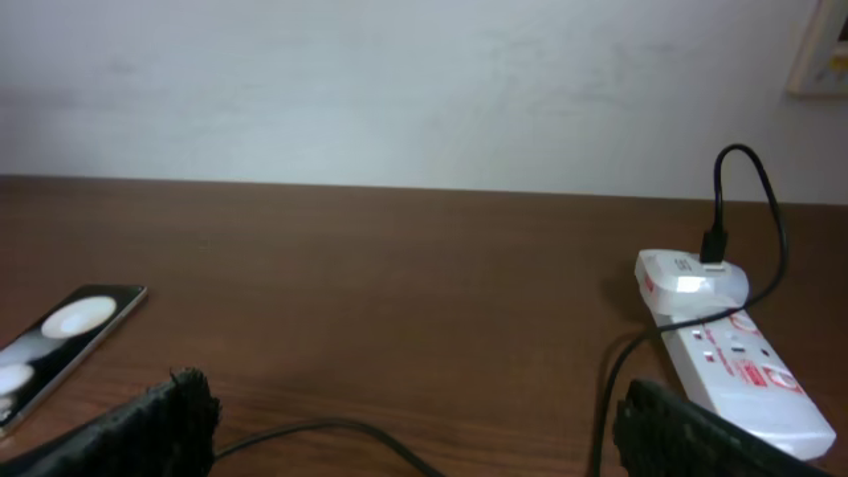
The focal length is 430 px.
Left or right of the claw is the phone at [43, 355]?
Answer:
Left
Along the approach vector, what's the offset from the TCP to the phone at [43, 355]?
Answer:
~199 millimetres
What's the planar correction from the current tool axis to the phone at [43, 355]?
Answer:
Left 306 millimetres / down 159 millimetres
